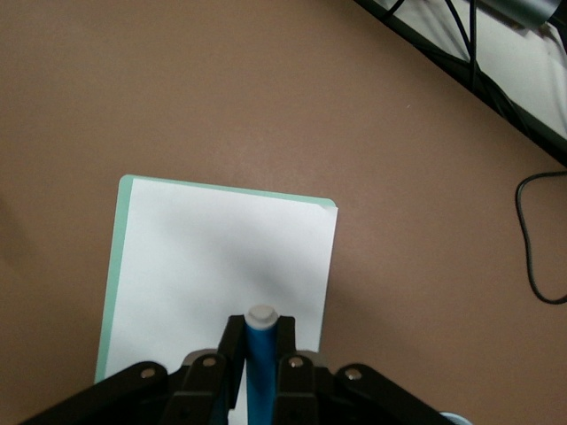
So how far is the point at (283, 152) from the blue marker seen at (260, 364)?
About 23.7 cm.

i need the depth for the blue marker seen at (260, 364)
Close to 14.8 cm.

What's the depth of the point at (467, 389) in this frame?
About 34.4 cm from the camera.

Give me the depth of the point at (268, 28).
Depth: 35.0 cm.

Work out how far the point at (3, 255) is from the camera's viewpoint.
It's about 34.8 cm away.

In this picture, how far from the camera is the point at (58, 407)?
Maybe 9.3 cm.

